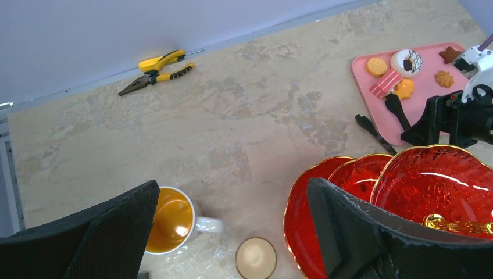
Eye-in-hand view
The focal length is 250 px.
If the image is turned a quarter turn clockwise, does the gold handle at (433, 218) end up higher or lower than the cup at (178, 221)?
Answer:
Lower
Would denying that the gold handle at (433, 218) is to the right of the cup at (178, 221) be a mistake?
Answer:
Yes
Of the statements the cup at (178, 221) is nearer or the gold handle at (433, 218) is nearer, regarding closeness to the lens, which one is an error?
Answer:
The cup is nearer
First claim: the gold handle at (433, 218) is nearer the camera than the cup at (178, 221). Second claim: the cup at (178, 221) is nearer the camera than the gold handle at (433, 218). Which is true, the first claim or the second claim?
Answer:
The first claim
